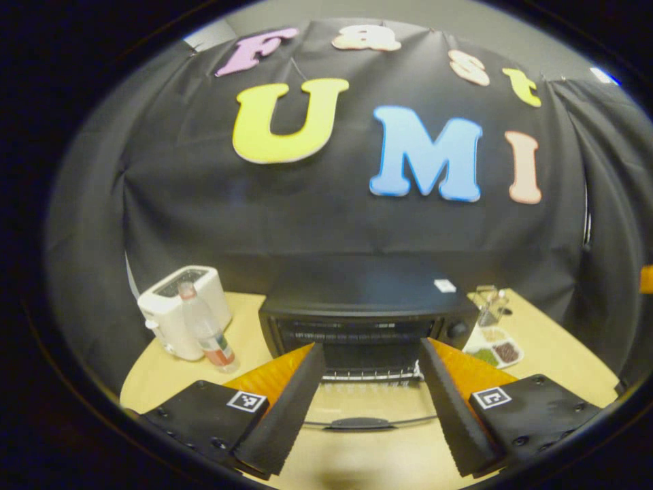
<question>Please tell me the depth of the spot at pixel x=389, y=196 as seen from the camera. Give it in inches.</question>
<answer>The range from the camera to the spot at pixel x=389, y=196 is 23 inches.</answer>
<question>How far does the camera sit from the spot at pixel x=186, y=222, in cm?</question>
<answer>Along the camera's viewing axis, the spot at pixel x=186, y=222 is 62 centimeters out.</answer>
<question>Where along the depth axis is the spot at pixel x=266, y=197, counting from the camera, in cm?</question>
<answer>The spot at pixel x=266, y=197 has a depth from the camera of 59 centimeters.</answer>
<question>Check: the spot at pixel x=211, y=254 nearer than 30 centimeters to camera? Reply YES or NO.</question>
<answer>NO</answer>
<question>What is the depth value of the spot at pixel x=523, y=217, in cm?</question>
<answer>The spot at pixel x=523, y=217 has a depth from the camera of 54 centimeters.</answer>
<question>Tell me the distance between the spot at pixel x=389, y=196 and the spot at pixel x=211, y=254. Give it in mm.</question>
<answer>The estimated distance from the spot at pixel x=211, y=254 to the spot at pixel x=389, y=196 is 598 millimeters.</answer>
